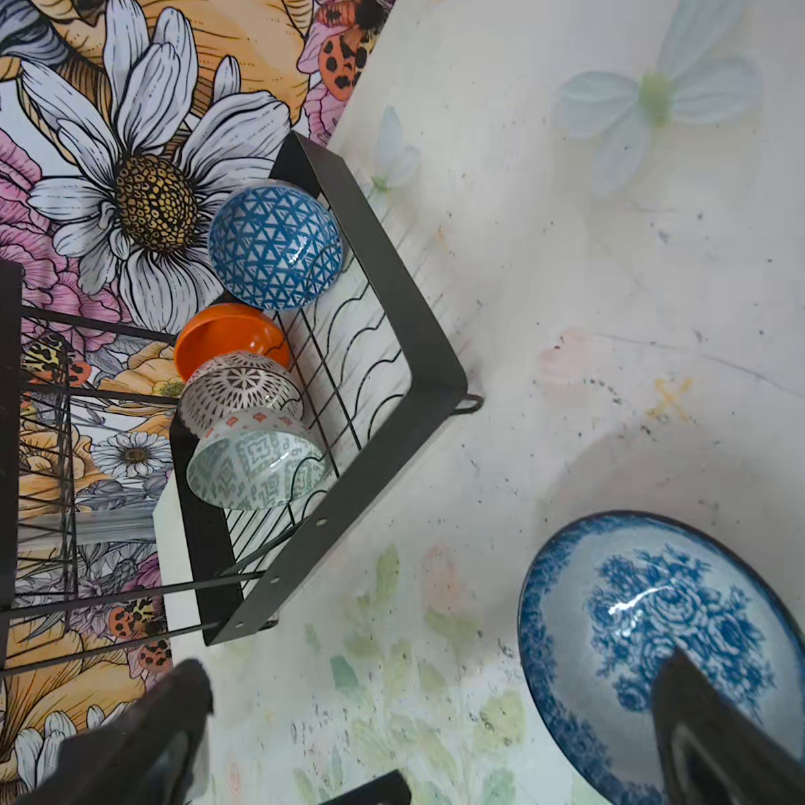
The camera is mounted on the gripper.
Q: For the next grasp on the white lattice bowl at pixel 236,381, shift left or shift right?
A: left
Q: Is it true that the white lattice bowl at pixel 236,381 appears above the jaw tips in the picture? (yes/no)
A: yes
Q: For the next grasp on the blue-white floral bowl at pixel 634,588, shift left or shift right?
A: right
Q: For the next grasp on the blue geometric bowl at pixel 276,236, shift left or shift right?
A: left
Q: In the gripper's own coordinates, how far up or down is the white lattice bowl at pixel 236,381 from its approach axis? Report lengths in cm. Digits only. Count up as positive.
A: -6.1
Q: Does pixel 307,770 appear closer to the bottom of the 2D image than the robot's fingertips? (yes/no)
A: yes
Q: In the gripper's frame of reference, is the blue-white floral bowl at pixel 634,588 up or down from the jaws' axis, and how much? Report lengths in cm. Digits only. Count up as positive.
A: -8.9
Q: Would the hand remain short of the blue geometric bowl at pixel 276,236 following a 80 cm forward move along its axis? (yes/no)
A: no
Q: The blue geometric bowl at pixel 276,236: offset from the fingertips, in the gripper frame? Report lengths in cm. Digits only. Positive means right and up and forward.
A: [-12.8, 4.9, 36.5]
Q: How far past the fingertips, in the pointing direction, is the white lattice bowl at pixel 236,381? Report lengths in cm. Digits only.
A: 31.8
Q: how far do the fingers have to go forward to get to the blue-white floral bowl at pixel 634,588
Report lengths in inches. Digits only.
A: 4.4
